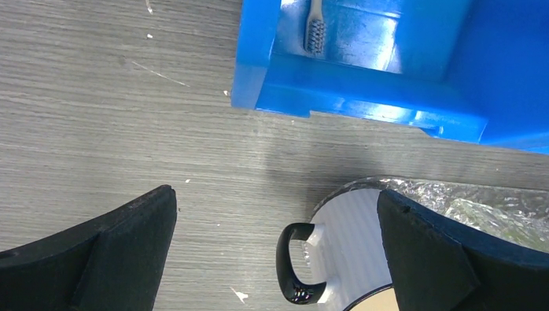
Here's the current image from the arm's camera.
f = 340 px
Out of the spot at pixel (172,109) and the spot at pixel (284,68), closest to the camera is the spot at pixel (284,68).
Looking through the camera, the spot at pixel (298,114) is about seventeen centimetres away.
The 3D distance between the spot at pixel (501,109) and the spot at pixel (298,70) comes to eleven centimetres.
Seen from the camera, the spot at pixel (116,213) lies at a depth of eleven centimetres.
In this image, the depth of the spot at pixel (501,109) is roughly seventeen centimetres.
